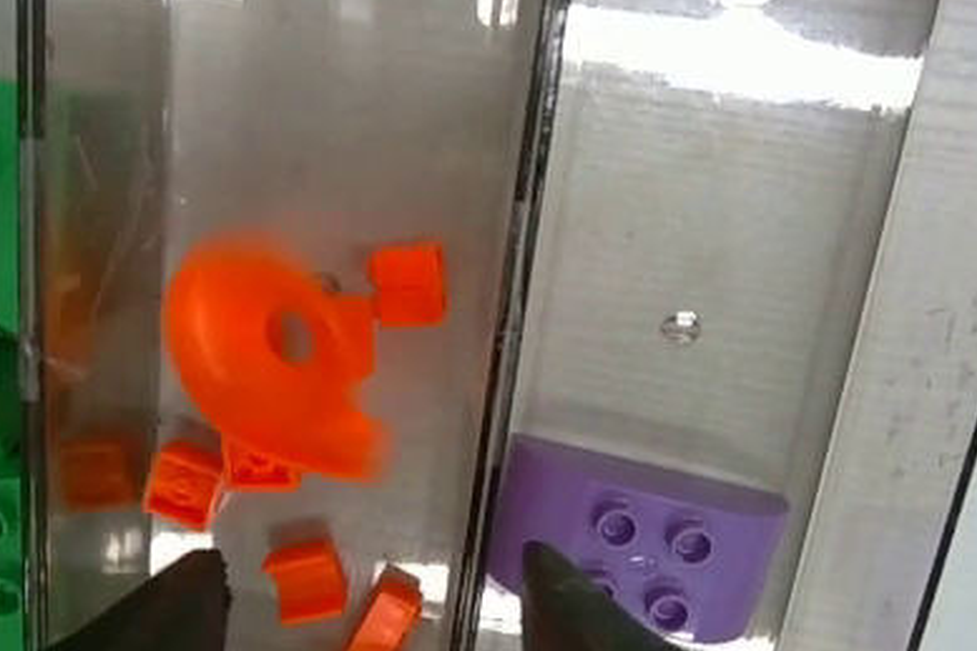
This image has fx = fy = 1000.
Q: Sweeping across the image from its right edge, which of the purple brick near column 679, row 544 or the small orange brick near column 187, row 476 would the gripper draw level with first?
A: The purple brick
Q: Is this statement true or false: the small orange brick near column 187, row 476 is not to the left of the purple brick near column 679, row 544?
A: False
